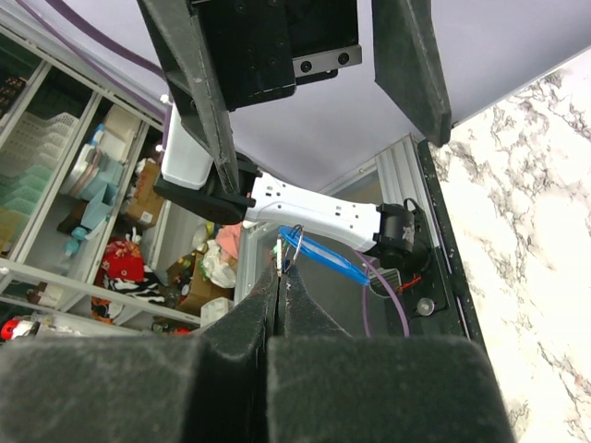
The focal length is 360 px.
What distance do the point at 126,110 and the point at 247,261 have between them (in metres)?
1.98

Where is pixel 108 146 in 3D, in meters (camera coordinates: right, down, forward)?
(-1.188, -0.484, 2.257)

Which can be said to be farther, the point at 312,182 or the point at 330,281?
the point at 312,182

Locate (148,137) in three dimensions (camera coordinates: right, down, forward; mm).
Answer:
(-1069, -611, 2576)

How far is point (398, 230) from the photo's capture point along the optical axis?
548 mm

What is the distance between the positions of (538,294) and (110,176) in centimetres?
220.2

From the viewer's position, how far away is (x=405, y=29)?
0.13 m

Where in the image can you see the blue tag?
(325, 257)

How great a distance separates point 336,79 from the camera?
0.68 meters

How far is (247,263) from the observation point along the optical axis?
3.412 ft

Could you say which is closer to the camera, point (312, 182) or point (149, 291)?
point (312, 182)

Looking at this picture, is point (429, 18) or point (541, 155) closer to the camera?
point (429, 18)

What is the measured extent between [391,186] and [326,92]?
0.24 meters

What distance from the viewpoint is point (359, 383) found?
0.03 metres

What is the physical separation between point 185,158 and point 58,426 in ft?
1.42

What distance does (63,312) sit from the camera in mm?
1972

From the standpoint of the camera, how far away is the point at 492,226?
1.889ft

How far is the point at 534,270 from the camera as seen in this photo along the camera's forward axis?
507 mm
